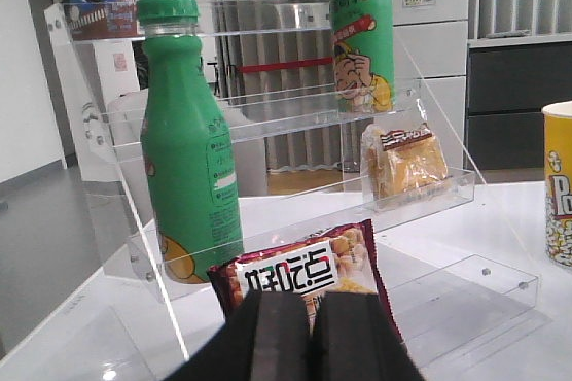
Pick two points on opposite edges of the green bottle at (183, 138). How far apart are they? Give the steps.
Actual size ≈ 6.4 cm
Edge pixels: (141, 144), (229, 132)
Apparent size = √((229 - 141)² + (144 - 132)²) = 89 px
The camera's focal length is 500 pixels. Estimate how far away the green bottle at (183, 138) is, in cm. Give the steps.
Depth = focal length × actual size / apparent size = 500 × 6.4 / 89 = 36.0 cm
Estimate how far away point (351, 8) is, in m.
0.510
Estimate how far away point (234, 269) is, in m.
0.353
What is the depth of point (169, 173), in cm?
36.5
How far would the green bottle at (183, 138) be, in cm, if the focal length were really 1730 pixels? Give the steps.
Depth = focal length × actual size / apparent size = 1730 × 6.4 / 89 = 124.4 cm
